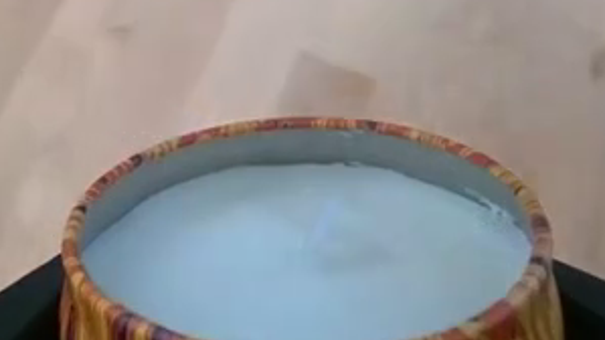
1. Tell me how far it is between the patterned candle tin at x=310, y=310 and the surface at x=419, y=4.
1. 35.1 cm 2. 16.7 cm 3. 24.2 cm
1. 35.1 cm
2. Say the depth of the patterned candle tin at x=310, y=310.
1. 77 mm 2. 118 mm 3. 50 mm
1. 77 mm
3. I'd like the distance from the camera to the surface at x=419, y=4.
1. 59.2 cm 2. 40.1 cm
2. 40.1 cm
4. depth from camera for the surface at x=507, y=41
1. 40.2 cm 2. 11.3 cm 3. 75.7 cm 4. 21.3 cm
1. 40.2 cm
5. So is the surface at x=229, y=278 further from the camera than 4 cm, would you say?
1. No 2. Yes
2. Yes
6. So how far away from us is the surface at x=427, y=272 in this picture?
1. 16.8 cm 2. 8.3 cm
2. 8.3 cm
